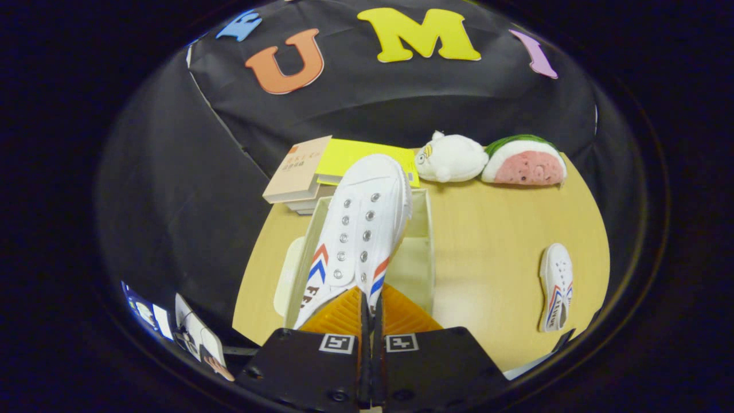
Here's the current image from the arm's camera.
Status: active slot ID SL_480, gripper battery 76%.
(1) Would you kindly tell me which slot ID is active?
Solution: The active slot ID is SL_480.
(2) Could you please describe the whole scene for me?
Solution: A gripper is holding a lace-up style sneaker above an open box on a light wood-coloured table, with a second sneaker lying off to the right. Some books, a plush animal and a watermelon-shaped plush sit towards the back of the table. Behind it, colourful letters are fixed to a dark cloth backdrop.
(3) Next, the distance between the wooden table seen at 492,241 and the white shoe seen at 359,229. No need to be exact.
Solution: 13 in
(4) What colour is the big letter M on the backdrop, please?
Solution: Yellow
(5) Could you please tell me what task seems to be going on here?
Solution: Putting shoes into a box
(6) camera distance: the point at 300,215 less than the point at 331,287?
Solution: no
(7) checking depth order, the white shoe seen at 359,229 or the wooden table seen at 492,241 nearer the camera?
Solution: the white shoe
